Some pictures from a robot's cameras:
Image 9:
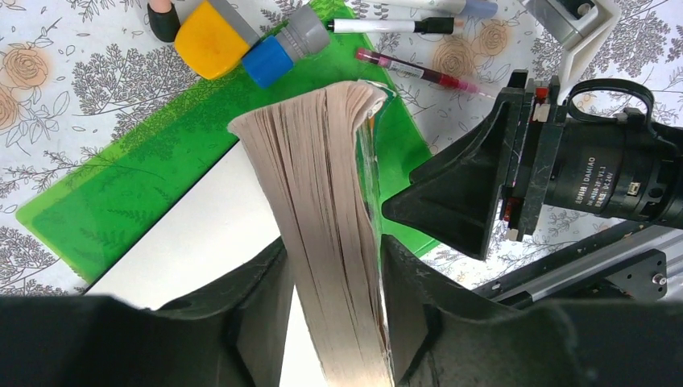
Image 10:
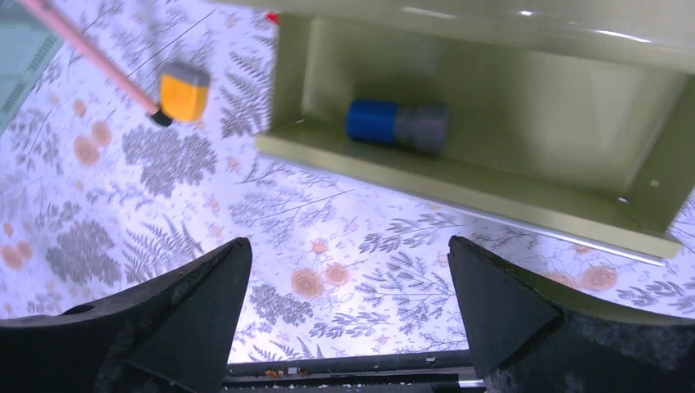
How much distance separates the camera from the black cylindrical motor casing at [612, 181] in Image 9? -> The camera is 0.194 m from the black cylindrical motor casing at [612, 181] in Image 9.
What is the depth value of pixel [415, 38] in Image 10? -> Maybe 0.230 m.
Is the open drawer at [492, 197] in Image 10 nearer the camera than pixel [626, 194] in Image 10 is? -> Yep.
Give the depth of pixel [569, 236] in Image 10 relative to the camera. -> Around 0.196 m.
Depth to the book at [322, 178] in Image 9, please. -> It's roughly 0.119 m from the lens.
